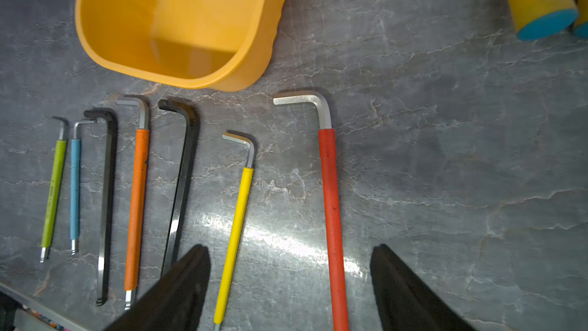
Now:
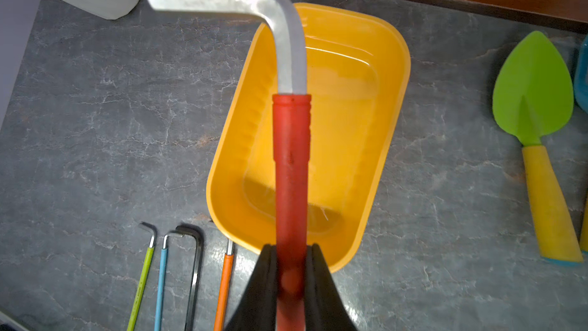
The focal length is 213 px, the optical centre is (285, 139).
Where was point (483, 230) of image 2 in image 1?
[445, 39]
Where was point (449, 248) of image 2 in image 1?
[402, 71]
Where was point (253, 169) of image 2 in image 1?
[166, 27]
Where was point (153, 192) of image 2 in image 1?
[62, 80]
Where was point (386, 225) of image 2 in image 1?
[323, 60]
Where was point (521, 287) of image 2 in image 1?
[496, 101]
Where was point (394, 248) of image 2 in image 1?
[333, 85]
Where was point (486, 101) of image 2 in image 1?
out of view
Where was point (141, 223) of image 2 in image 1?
[52, 118]
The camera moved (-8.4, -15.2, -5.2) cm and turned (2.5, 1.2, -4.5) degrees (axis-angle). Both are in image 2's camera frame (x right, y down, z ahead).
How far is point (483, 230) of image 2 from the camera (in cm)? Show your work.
In image 1: (445, 39)
Lens distortion: small, but non-square pixels can throw off triangulation
Estimated depth ~ 23.3 cm
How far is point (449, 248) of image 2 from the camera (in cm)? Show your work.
In image 1: (402, 71)
Lens distortion: small, but non-square pixels can throw off triangulation
Estimated depth ~ 23.8 cm
